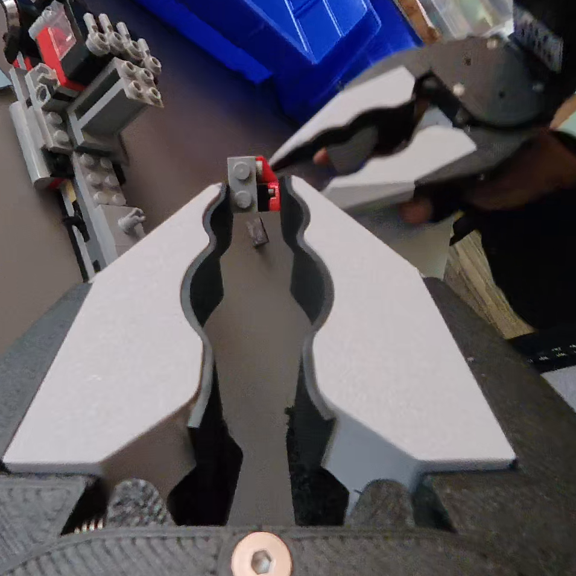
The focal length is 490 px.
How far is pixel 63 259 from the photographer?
0.162m

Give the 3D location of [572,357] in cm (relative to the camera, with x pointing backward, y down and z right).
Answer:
(-30.8, 3.8, 16.8)

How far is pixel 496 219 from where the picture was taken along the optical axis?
1.124 ft

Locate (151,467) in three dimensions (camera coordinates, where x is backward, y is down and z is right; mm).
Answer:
(-70, 24, -19)

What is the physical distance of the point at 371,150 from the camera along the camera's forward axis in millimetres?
316

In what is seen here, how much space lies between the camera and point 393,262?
10.1 centimetres

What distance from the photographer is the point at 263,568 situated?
0.057 metres

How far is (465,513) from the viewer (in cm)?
6.3

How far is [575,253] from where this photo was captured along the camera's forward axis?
334 millimetres

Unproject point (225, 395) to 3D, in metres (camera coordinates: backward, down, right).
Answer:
(-0.201, 0.041, -0.026)

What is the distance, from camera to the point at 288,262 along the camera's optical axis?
29.3 cm

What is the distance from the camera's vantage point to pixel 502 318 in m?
4.814
